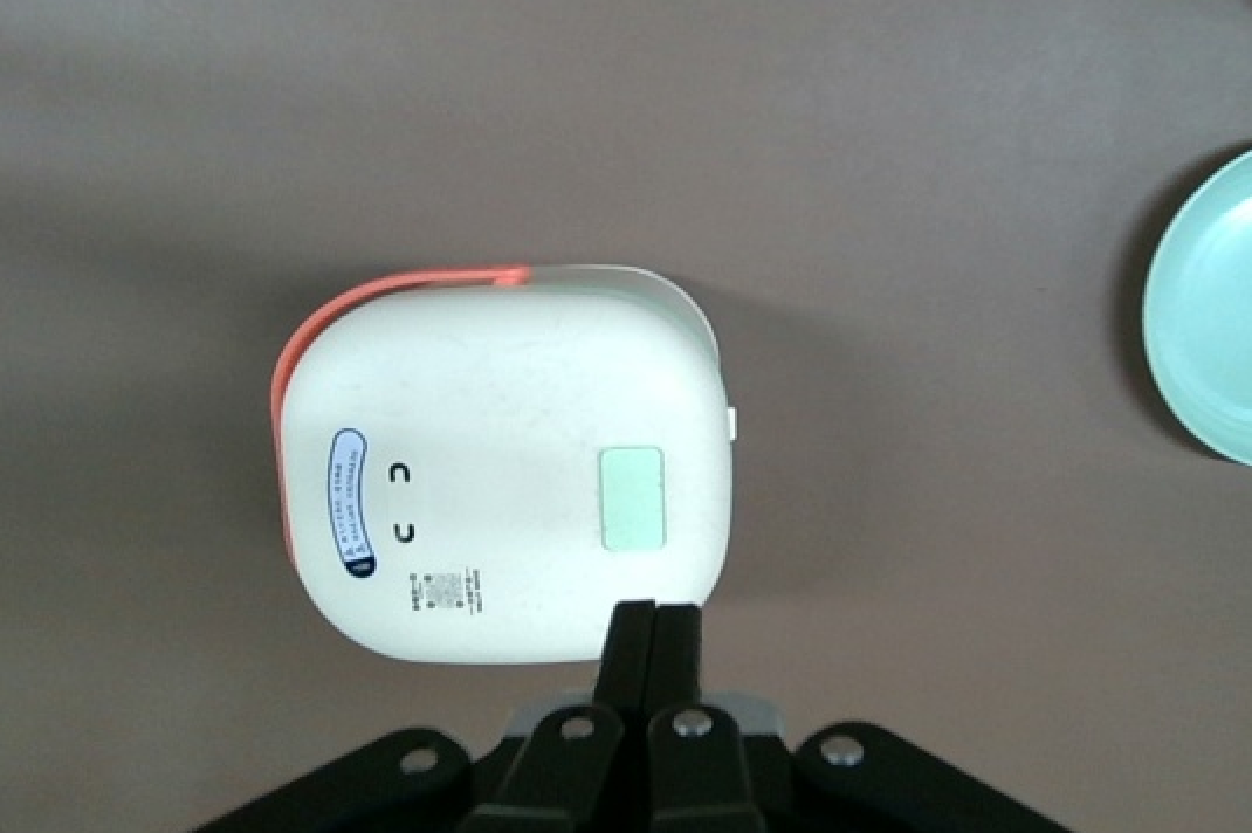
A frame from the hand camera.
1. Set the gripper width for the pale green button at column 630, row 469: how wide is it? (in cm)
That'd be about 2.5 cm.
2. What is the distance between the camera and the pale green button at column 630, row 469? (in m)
That's 0.366 m.
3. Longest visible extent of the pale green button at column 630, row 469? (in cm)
Maybe 4.3 cm.
